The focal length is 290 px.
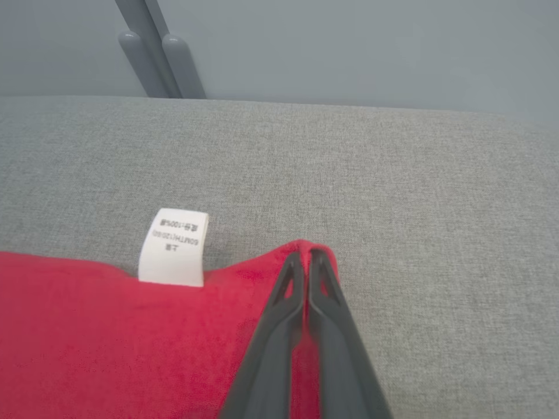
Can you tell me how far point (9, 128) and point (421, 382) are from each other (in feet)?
0.994

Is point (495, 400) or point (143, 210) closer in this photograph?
point (495, 400)

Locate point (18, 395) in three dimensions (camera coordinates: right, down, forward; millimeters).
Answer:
(-113, 80, 121)

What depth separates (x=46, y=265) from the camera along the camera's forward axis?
0.151 m

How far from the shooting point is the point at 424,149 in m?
0.193

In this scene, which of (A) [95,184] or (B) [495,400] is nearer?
(B) [495,400]

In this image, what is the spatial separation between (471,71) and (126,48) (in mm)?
543

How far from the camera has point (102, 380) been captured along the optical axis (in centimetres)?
12.3

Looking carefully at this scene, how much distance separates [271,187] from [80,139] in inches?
5.34

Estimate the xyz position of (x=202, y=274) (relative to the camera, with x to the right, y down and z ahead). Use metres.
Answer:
(-0.037, 0.032, 0.140)

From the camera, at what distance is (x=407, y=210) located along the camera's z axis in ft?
0.544

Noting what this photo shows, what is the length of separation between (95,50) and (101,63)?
0.025 metres

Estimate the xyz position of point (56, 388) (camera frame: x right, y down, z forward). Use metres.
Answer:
(-0.096, 0.077, 0.122)

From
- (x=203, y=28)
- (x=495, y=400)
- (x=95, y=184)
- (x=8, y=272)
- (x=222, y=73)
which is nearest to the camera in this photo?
(x=495, y=400)

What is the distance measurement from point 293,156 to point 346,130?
0.149 feet

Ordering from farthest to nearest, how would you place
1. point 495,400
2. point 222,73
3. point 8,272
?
point 222,73, point 8,272, point 495,400

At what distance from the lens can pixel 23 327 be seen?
135 mm

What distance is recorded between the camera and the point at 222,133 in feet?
0.675

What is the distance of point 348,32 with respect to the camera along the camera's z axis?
418mm

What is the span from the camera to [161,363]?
126 mm

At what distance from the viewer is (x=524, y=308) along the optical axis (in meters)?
0.135

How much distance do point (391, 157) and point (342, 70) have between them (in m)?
0.336
